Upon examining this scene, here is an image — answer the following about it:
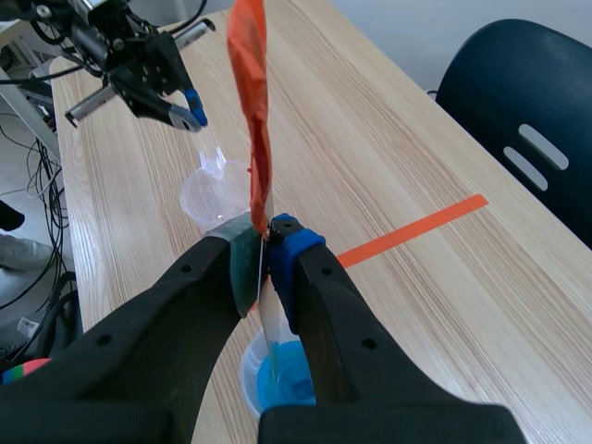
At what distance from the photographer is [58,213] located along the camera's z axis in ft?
4.255

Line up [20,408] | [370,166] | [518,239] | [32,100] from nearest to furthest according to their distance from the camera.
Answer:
[20,408]
[518,239]
[370,166]
[32,100]

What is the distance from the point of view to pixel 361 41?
71.6 centimetres

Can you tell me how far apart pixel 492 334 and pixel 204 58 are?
67.7cm

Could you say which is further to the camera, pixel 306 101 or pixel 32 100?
pixel 32 100

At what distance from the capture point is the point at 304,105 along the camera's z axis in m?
0.621

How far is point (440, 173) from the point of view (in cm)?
52.6

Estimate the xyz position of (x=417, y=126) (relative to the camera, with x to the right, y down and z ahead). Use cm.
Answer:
(18.6, -15.1, 58.1)

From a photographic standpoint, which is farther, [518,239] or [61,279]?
[61,279]

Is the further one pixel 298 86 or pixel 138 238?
pixel 298 86

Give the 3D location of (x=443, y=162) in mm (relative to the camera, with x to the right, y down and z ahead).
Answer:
(211, -86, 538)

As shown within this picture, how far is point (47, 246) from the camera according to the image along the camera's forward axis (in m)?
1.311

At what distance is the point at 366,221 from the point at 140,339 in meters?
0.439

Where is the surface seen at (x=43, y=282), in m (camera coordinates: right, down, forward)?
(-0.874, 0.211, 1.207)

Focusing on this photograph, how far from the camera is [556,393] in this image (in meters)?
0.365

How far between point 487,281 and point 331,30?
58.0cm

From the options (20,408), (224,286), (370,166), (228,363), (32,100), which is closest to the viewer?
(20,408)

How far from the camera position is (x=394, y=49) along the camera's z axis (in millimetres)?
1096

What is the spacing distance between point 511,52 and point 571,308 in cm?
43.2

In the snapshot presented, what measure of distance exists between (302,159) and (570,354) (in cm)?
41.0

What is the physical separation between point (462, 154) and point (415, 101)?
0.135 m

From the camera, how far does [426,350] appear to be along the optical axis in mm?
395

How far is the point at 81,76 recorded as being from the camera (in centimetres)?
69.9
